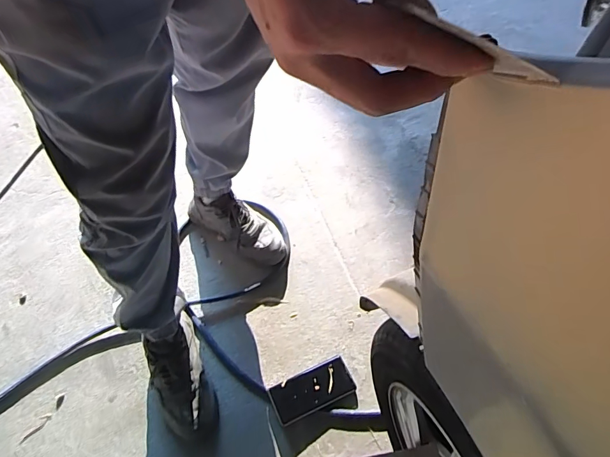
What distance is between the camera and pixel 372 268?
0.946 meters

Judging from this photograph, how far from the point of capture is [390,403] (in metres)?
0.669

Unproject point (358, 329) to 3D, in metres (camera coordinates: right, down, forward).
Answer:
(0.115, 0.215, 0.879)

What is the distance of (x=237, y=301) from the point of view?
2.990 ft

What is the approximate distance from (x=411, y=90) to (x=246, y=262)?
78.1 cm

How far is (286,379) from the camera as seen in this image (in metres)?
0.822

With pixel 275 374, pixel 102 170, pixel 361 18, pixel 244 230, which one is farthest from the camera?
pixel 244 230

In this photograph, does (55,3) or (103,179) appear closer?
(55,3)

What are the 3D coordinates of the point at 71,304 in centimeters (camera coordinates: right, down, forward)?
(-51.3, 16.6, 90.7)

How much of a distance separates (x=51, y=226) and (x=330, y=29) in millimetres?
1020

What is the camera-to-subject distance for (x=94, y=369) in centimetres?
83.2

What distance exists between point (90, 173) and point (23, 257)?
25.49 inches

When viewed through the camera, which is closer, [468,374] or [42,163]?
[468,374]

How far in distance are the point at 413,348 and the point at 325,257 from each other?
0.491m

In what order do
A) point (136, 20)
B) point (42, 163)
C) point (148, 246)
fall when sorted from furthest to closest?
point (42, 163)
point (148, 246)
point (136, 20)

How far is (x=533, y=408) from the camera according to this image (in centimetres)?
22.2

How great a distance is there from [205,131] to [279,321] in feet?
1.384

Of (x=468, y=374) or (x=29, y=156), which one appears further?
(x=29, y=156)

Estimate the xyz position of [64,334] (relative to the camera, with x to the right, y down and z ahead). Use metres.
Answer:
(-0.501, 0.220, 0.863)

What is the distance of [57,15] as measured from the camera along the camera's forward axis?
0.337 metres

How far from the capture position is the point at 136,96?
43.5 cm

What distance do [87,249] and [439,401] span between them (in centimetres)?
49.3

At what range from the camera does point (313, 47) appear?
18.0cm
